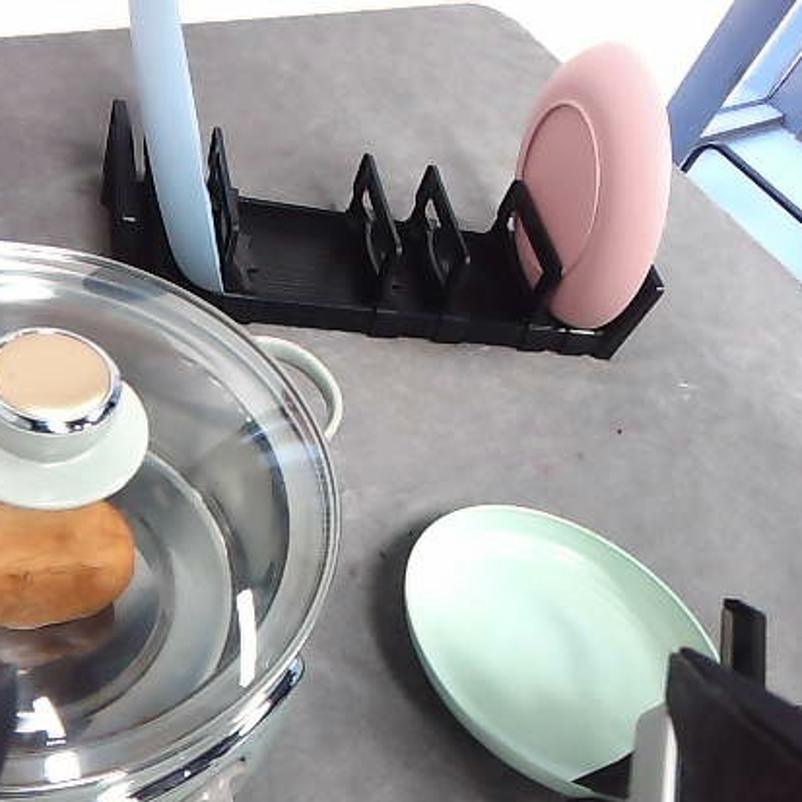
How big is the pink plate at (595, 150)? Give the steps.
Physical span ~ 17.6 cm
Edge pixels: (570, 61), (631, 298)
Span in pixels = sqrt((631 - 570)**2 + (298 - 61)**2) = 245 px
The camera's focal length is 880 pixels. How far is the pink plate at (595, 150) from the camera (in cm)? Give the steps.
Distance = focal length * physical span / span in pixels = 880 * 17.6 / 245 = 63.2 cm
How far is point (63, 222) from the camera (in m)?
0.623
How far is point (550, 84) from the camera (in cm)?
66.2
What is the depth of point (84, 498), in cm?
30.3
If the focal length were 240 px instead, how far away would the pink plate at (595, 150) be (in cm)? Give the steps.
Distance = focal length * physical span / span in pixels = 240 * 17.6 / 245 = 17.2 cm
